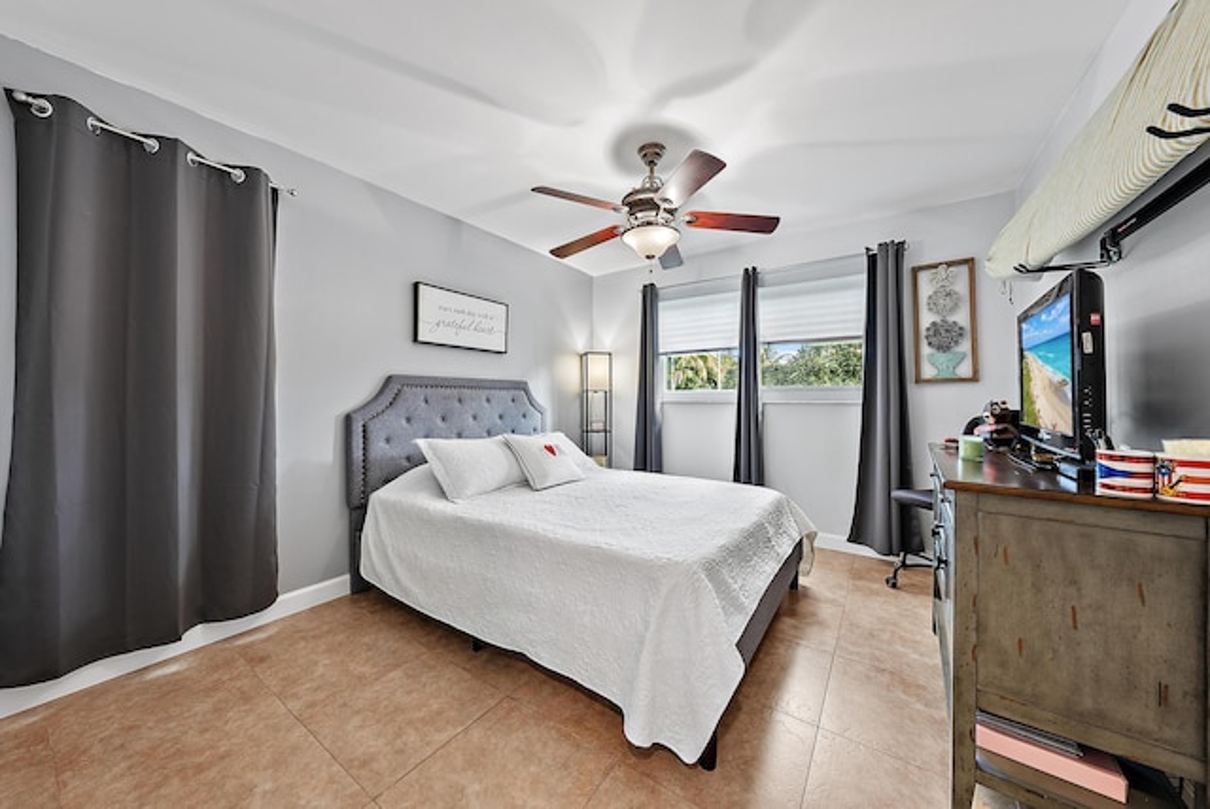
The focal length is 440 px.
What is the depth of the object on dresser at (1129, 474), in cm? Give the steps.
Opposite edges: (1094, 474), (1155, 474)
Actual span ≈ 13.8 cm
Apparent span = 1155 - 1094 = 61 px
Depth = focal length * actual span / apparent span = 440 * 13.8 / 61 = 99.5 cm
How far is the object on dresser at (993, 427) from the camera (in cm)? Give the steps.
Opposite edges: (995, 400), (995, 449)
Actual span ≈ 22.3 cm
Apparent span = 449 - 400 = 49 px
Depth = focal length * actual span / apparent span = 440 * 22.3 / 49 = 200.2 cm
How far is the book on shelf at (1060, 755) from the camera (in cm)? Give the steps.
Opposite edges: (975, 725), (1128, 785)
Actual span ≈ 42.4 cm
Apparent span = sqrt((1128 - 975)^2 + (785 - 725)^2) = 164 px
Depth = focal length * actual span / apparent span = 440 * 42.4 / 164 = 113.8 cm
